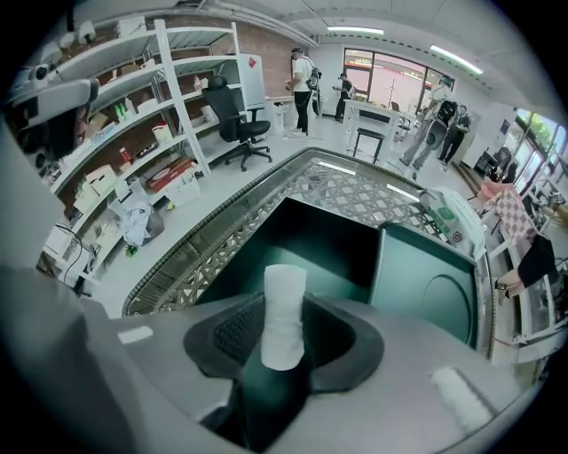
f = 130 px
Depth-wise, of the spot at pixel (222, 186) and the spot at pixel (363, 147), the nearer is the spot at pixel (222, 186).
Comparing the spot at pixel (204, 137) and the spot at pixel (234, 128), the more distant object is the spot at pixel (204, 137).
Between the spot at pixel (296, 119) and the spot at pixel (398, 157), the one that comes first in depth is the spot at pixel (398, 157).
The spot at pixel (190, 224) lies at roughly 1.15 meters from the camera.
